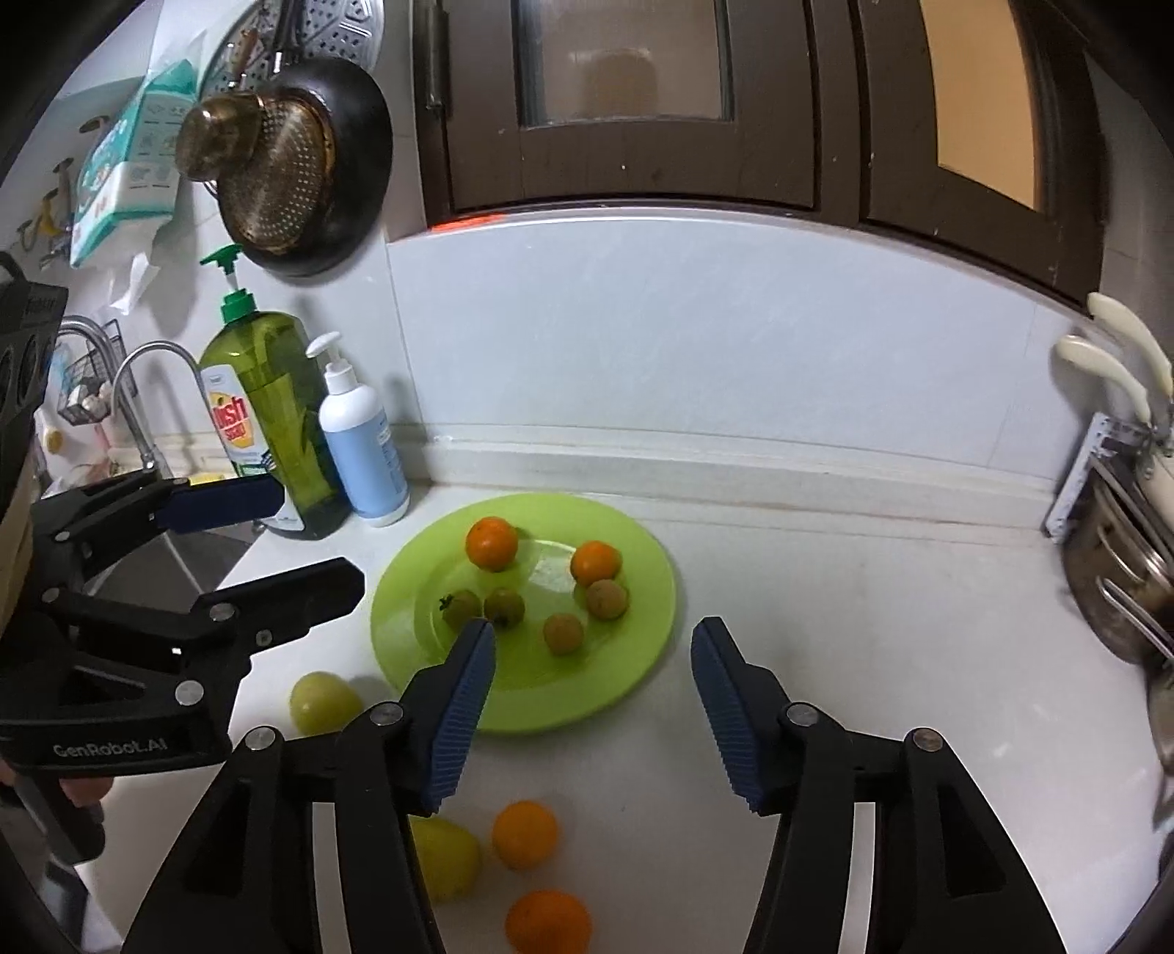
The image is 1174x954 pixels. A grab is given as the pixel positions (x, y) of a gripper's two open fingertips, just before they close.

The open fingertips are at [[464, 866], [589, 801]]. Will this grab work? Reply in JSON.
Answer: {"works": true}

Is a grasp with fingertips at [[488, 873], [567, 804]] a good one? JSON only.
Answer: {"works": true}

